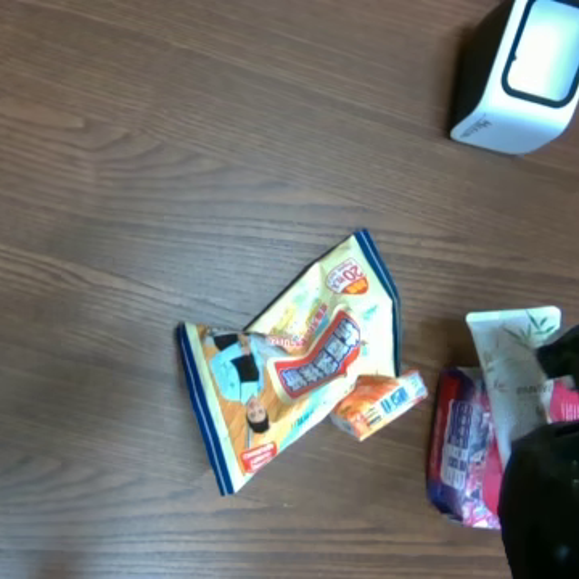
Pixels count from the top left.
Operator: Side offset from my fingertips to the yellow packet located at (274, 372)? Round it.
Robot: 2 in to the right
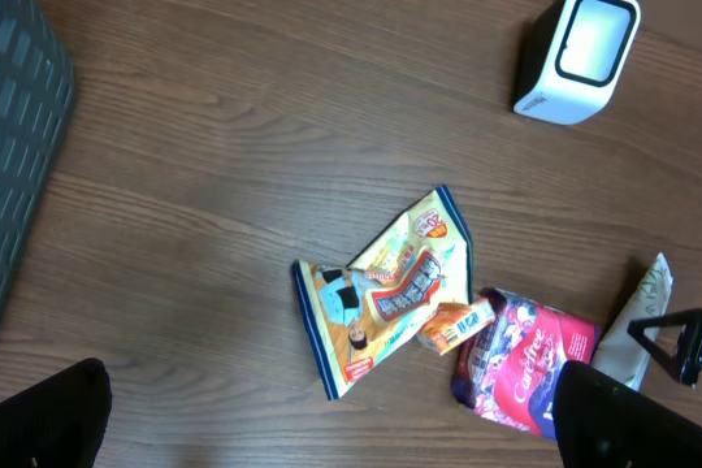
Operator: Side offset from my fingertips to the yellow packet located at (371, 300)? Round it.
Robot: 2 in to the right
